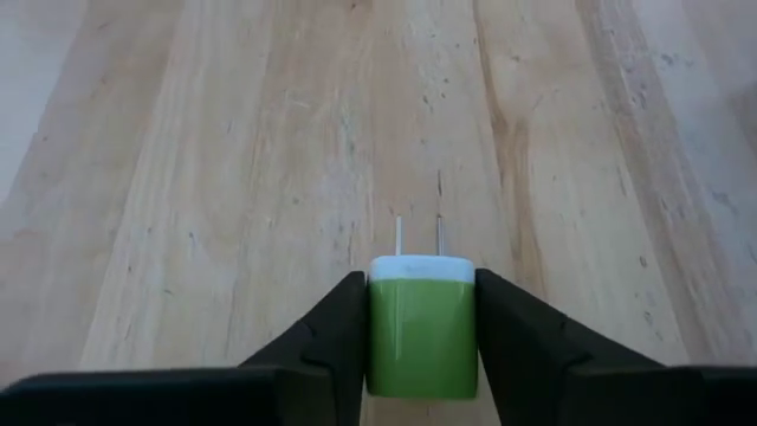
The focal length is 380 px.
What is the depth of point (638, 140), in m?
0.144
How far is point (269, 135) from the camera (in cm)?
15.1
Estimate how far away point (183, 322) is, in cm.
12.3
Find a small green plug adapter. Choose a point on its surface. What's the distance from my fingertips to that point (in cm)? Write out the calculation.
Where the fingertips would meet: pixel (417, 284), depth ≈ 11.0 cm
Small green plug adapter: pixel (422, 329), depth ≈ 9.1 cm
Forward = object depth − fingertip depth = 9.1 − 11.0 = -1.9 cm
Right of the fingertips ≈ 0.0 cm
Down from the fingertips ≈ 0.8 cm
Straight-line distance = √(forward² + right² + down²) = √((-1.9)² + 0.0² + 0.8²) = 2.1 cm
